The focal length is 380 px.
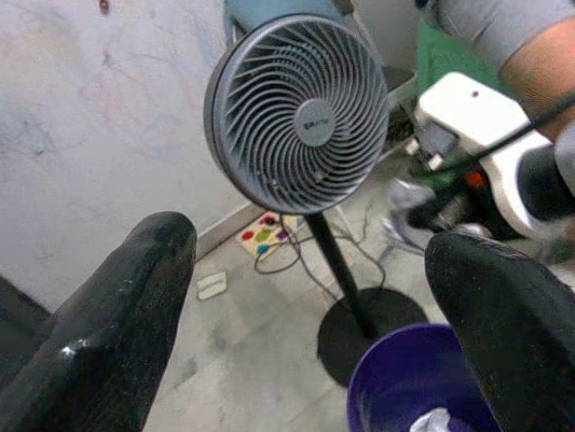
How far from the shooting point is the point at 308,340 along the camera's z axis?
40.53 inches

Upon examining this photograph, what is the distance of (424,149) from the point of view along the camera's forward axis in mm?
229

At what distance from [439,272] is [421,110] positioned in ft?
0.541

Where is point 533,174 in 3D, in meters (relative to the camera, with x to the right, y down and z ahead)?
(0.139, -0.024, 0.214)

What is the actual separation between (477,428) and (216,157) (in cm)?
70.5

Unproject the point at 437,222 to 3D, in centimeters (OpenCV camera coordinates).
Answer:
(10.5, 0.5, 26.6)

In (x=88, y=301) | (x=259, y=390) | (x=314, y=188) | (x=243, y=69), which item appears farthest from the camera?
(x=259, y=390)

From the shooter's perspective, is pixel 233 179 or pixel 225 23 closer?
pixel 233 179

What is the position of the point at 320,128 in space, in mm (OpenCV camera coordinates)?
(44, -117, 511)

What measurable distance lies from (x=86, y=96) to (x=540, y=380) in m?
1.235

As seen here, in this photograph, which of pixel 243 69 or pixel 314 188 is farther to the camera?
pixel 314 188

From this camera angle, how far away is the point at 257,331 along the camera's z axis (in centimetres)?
110.4

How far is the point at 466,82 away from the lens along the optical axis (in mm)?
237

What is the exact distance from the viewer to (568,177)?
0.194 m

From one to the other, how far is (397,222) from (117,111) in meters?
1.060

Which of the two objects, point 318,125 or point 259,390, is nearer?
point 318,125

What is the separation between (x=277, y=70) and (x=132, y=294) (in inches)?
17.99

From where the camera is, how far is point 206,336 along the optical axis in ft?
3.787

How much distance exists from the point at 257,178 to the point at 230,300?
0.797 metres

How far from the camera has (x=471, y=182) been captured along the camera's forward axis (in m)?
0.250

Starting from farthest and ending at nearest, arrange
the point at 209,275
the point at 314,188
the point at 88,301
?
the point at 209,275 → the point at 314,188 → the point at 88,301

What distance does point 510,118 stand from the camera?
225 millimetres

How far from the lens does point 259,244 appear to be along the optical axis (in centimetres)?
136.0
